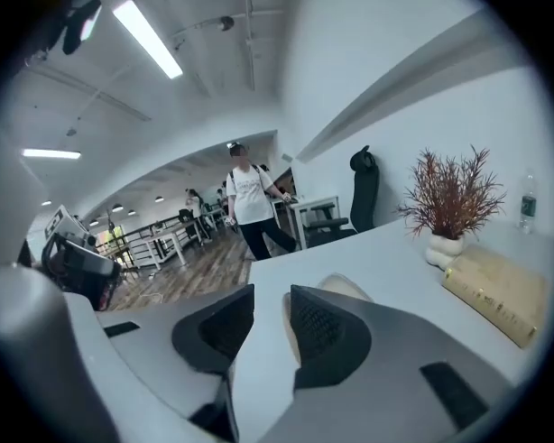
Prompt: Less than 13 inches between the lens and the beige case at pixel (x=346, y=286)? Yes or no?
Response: yes

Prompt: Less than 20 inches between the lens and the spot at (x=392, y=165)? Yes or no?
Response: no

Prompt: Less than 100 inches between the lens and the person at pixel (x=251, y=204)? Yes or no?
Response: yes

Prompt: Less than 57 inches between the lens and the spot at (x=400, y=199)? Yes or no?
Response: yes

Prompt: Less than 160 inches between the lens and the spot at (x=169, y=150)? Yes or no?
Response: yes

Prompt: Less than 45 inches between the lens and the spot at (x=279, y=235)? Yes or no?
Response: no

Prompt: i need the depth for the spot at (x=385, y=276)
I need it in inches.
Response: 10.2 inches

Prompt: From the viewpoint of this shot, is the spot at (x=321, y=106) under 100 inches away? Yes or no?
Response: yes

